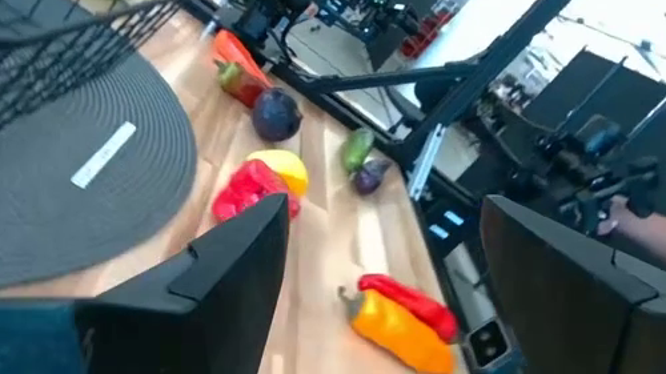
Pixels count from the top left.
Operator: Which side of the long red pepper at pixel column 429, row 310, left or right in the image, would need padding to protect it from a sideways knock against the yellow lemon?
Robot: left
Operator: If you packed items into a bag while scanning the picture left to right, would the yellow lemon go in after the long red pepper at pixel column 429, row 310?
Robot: no
